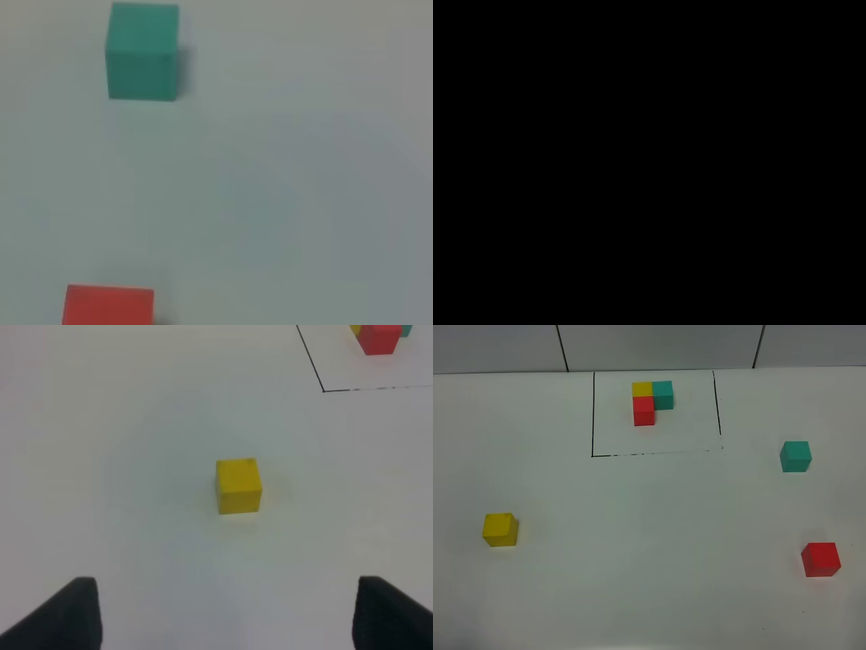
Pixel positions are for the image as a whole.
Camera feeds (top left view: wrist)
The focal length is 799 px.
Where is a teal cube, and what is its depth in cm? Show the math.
Position in the image: (144, 52)
Opposite edges: (142, 3), (142, 99)
Span in pixels = 99 - 3 = 96 px
Real span ~ 5.5 cm
Depth = focal length * real span / span in pixels = 799 * 5.5 / 96 = 45.8 cm
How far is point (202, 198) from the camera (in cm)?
45.0
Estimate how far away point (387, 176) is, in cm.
45.6
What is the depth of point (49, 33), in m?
0.530
